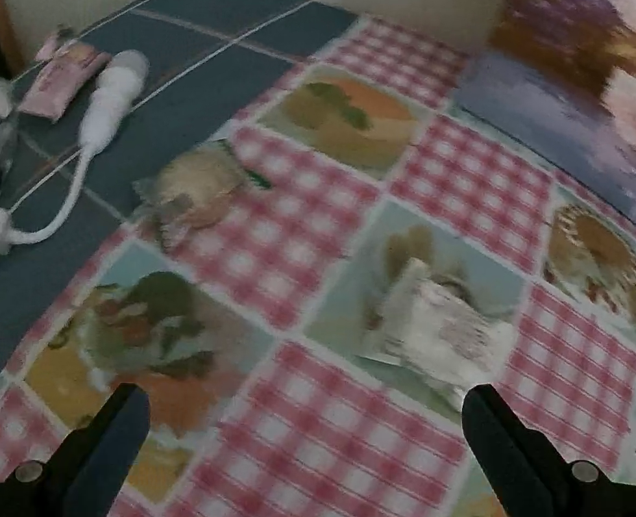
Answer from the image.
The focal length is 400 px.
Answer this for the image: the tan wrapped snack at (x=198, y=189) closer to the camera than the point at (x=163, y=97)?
yes

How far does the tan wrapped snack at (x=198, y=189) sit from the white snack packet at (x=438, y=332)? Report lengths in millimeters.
about 167 mm

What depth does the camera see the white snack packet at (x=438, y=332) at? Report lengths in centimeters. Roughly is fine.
about 21 cm

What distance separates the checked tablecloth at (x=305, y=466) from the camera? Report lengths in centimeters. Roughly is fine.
about 18 cm

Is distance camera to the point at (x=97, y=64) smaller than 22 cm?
no

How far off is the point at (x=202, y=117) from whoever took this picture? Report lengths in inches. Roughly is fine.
about 12 in

